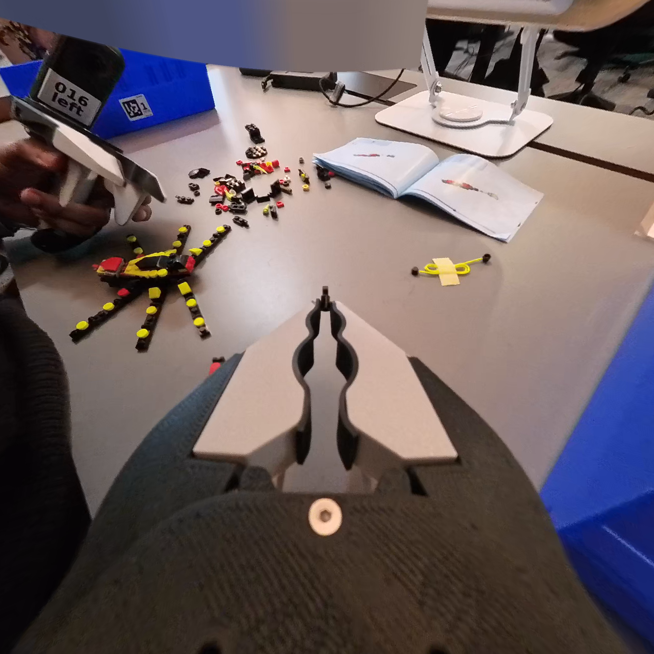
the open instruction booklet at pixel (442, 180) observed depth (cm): 30.7
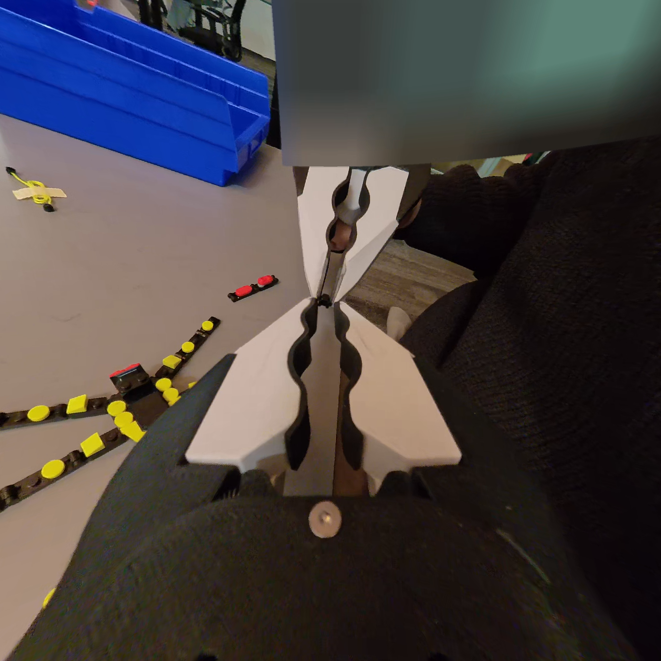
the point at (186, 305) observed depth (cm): 23.0
